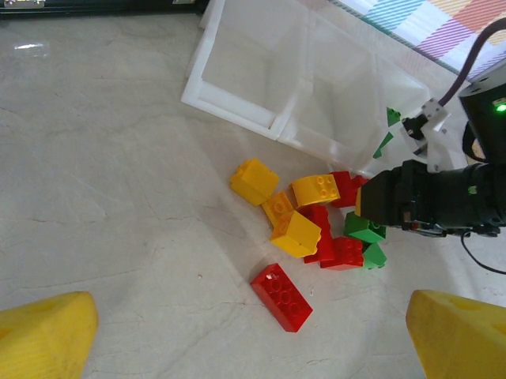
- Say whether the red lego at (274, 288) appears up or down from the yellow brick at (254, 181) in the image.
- down
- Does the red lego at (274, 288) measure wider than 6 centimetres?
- nope
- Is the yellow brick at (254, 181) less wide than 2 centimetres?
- nope
